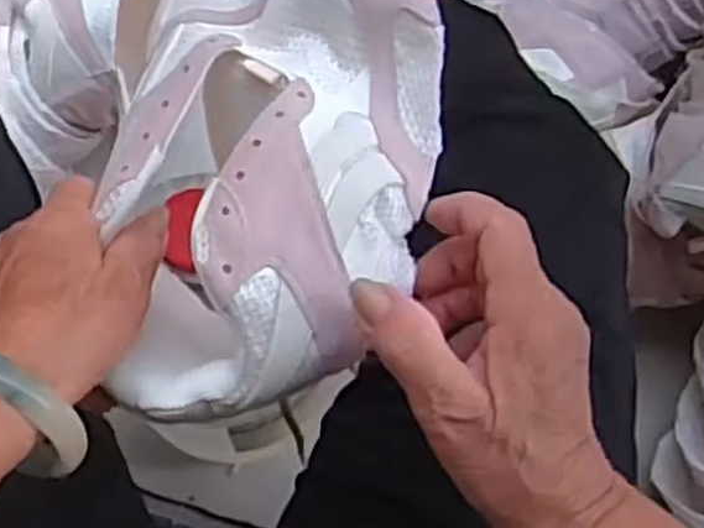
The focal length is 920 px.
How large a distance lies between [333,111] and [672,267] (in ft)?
1.415

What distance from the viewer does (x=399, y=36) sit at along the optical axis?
0.389 m

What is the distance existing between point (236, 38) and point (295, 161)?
7.8 centimetres

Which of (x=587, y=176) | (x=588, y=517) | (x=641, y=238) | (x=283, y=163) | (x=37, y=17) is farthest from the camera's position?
(x=641, y=238)

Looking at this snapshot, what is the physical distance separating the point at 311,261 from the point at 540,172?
0.215 m

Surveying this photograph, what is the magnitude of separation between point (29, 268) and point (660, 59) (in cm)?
59.7

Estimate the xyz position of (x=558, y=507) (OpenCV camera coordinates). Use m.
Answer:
(0.070, 0.083, 0.315)

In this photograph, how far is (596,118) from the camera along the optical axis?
72.5 centimetres

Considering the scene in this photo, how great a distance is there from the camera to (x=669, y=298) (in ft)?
2.481

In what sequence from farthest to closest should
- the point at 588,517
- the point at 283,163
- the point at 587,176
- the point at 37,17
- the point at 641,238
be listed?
the point at 641,238 > the point at 37,17 > the point at 587,176 > the point at 283,163 > the point at 588,517

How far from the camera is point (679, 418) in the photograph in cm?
75.1

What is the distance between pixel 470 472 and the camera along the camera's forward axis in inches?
12.43

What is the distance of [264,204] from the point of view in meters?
0.341

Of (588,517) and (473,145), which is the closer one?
(588,517)

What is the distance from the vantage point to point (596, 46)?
72.0 cm

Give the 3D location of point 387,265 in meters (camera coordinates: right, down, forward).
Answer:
(0.013, 0.000, 0.344)

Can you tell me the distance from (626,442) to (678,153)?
240 mm

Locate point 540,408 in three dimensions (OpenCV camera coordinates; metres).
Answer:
(0.064, 0.049, 0.315)

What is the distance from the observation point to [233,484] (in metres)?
0.750

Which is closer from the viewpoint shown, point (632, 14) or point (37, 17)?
point (37, 17)

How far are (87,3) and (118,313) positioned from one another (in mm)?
367

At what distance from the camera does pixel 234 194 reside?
0.344 m

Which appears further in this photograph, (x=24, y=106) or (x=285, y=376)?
(x=24, y=106)
